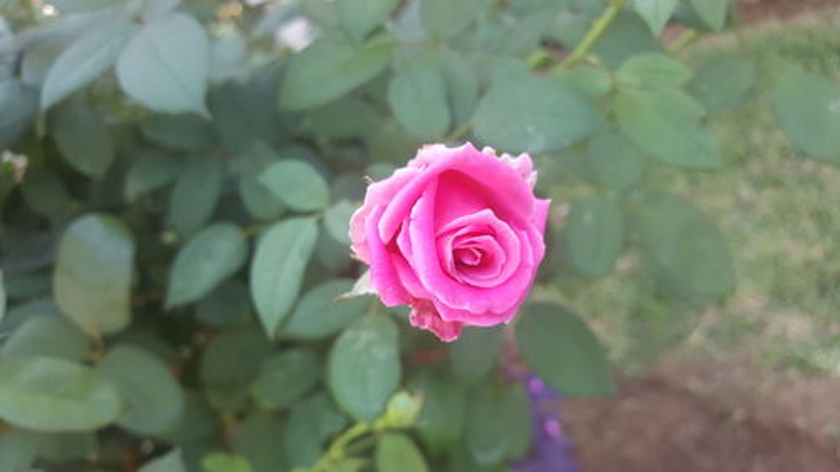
### What's the camera's distance to the pink rose @ <452, 237>? Report lengths in inches. Format: JSON
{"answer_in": 19.9}

### The spot at <449, 66> is how far from the camera? Report lengths in inches. Format: JSON
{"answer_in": 30.2}

### What is the depth value of the light green leaf @ <533, 116>? Report lengths in inches. Format: JSON
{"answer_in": 27.3}

### how far is the light green leaf @ <533, 116> from the pink rose @ <452, 237> in real life
Report lengths in inches. Format: JSON
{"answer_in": 7.8}

